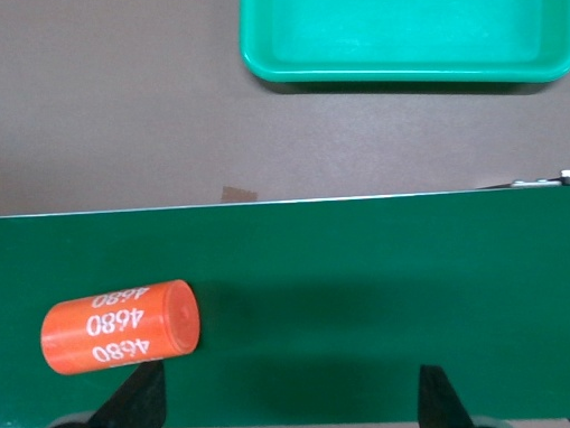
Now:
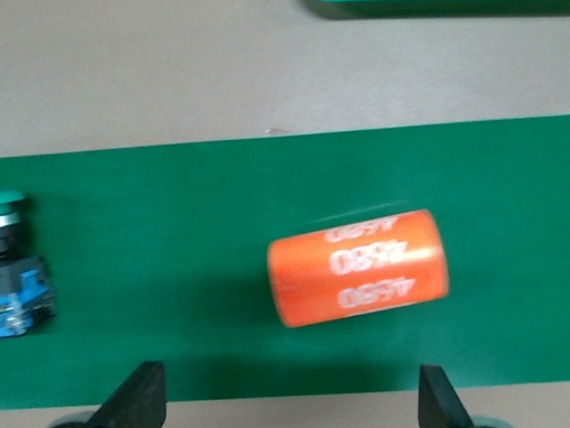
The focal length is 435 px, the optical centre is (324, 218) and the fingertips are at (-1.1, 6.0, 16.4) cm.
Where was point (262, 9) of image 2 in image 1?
[220, 84]
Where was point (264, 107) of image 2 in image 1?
[220, 167]
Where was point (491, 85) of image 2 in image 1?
[417, 152]
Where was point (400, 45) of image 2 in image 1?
[339, 116]
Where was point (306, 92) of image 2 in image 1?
[256, 155]
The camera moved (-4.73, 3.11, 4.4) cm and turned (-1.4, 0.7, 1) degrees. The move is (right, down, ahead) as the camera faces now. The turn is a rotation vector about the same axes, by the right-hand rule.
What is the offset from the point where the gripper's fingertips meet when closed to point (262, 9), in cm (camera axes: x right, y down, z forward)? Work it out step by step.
Same point in image 1: (220, 84)
Lens distortion: small
With the camera's turn undone = (220, 84) rotated by (1.4, -0.7, -1) degrees = (211, 74)
Shift in y = 74 - 9 = 65 px
Pixels from centre = 74 - 218 = -144 px
Depth = (focal length · move down - pixels from centre · move ahead) / shift = (435 · 3.11 - (-144) · 4.4) / 65 = (1352.85 - (-633.6)) / 65 = 1986.45 / 65 = 30.6 cm
Right of the camera ≈ -4.4 cm
Down from the camera ≈ -14.8 cm
From the fingertips = (right, down, depth) - fingertips = (-4.4, -14.8, 30.6) - (-1.1, 6.0, 16.4) = (-3.3, -20.8, 14.2) cm
Between the fingers? no
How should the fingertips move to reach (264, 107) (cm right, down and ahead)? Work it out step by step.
Same point in image 1: (220, 167)
Lens distortion: small
With the camera's turn undone = (220, 167) rotated by (1.4, -0.7, -1) degrees = (213, 158)
Shift in x = 213 - 264 = -51 px
Pixels from centre = 213 - 324 = -111 px
Depth = (focal length · move right - pixels from centre · move ahead) / shift = (435 · (-4.73) - (-111) · 4.4) / (-51) = (-2057.55 - (-488.4)) / (-51) = -1569.15 / (-51) = 30.8 cm
Right of the camera = (x - centre x) · depth / focal length = (264 - 324) · 30.8 / 435 = -4.2 cm
Down from the camera = (y - centre y) · depth / focal length = (107 - 218) · 30.8 / 435 = -7.9 cm
From the fingertips = (right, down, depth) - fingertips = (-4.2, -7.9, 30.8) - (-1.1, 6.0, 16.4) = (-3.1, -13.9, 14.4) cm
Between the fingers? no
